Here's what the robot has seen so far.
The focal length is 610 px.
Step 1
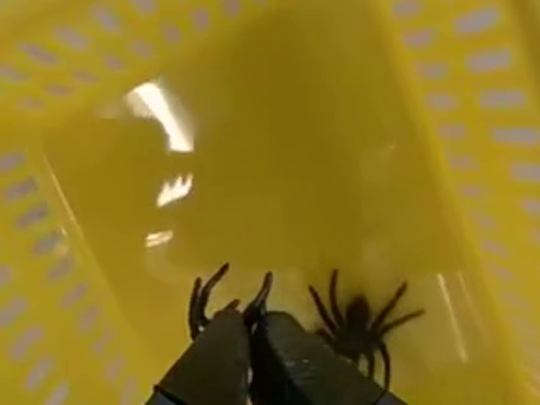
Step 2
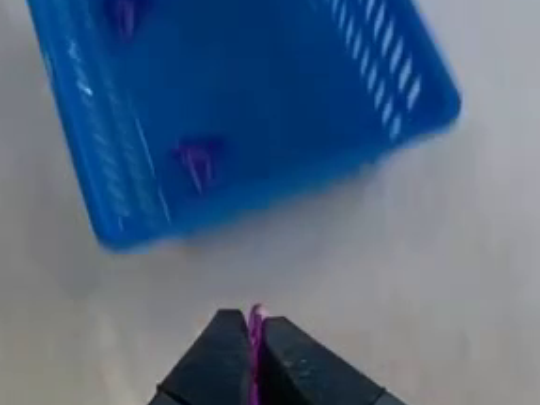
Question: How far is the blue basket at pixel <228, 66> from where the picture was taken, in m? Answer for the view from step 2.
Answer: 0.254 meters

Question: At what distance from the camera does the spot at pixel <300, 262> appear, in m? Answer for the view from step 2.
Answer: 0.231 meters

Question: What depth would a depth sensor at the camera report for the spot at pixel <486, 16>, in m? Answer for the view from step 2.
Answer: 0.253 meters

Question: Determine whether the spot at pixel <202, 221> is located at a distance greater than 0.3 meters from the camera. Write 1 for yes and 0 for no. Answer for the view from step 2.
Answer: 0

